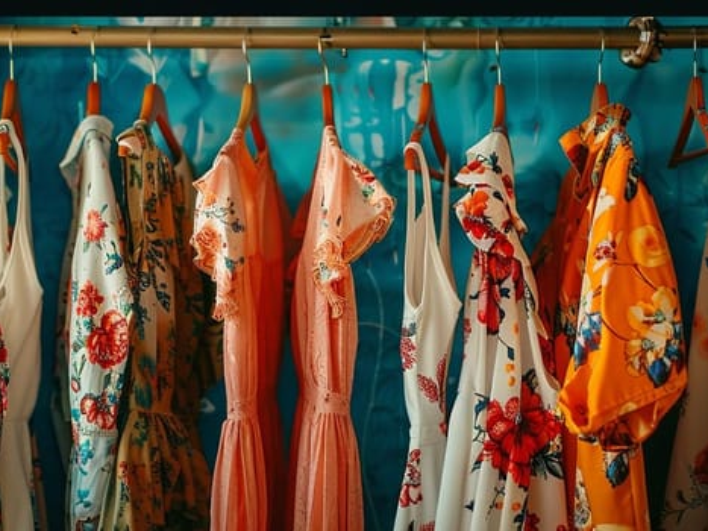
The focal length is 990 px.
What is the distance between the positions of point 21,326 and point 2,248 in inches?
4.5

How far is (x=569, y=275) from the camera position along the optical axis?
1.42 m

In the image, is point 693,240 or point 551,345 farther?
point 693,240

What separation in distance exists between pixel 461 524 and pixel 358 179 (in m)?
0.48

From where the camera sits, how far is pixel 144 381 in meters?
1.39

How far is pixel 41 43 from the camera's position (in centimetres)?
140

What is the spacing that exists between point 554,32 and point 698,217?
0.43 meters

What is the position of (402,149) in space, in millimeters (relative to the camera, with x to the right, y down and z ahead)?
(79, -191, 1632)

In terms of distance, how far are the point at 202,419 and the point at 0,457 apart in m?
0.36

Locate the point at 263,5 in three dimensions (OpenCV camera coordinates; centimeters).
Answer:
(-4, -12, 46)

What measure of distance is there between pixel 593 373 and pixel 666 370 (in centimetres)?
9

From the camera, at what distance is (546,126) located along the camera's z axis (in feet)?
5.35

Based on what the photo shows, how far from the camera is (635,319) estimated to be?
1.22 m

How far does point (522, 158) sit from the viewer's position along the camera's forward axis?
1.63 metres

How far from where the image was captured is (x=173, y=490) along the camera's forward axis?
1.46 metres

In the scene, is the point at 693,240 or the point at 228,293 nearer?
the point at 228,293

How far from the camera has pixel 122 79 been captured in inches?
64.6

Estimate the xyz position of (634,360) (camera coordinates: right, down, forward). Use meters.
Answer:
(0.34, 0.11, 1.22)

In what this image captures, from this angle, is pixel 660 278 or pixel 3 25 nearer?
pixel 660 278

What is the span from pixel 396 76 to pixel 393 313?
0.39 metres

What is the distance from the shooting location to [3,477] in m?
1.38
